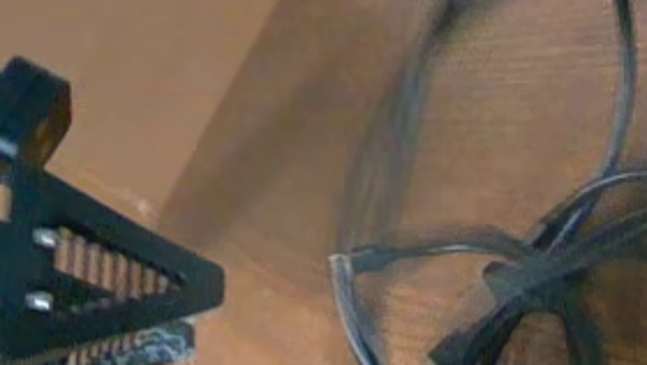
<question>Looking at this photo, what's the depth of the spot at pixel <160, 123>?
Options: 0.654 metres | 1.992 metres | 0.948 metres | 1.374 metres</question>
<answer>0.948 metres</answer>
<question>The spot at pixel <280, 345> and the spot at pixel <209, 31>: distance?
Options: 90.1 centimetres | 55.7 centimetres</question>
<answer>55.7 centimetres</answer>
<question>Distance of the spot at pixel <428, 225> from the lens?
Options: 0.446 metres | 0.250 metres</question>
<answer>0.446 metres</answer>
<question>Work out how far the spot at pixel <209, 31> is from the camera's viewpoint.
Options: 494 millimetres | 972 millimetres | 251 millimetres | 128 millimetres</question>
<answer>972 millimetres</answer>
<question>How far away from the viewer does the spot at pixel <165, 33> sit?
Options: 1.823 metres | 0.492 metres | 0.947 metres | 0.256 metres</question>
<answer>0.947 metres</answer>
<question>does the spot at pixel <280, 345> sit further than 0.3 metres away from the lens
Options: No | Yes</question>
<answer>Yes</answer>
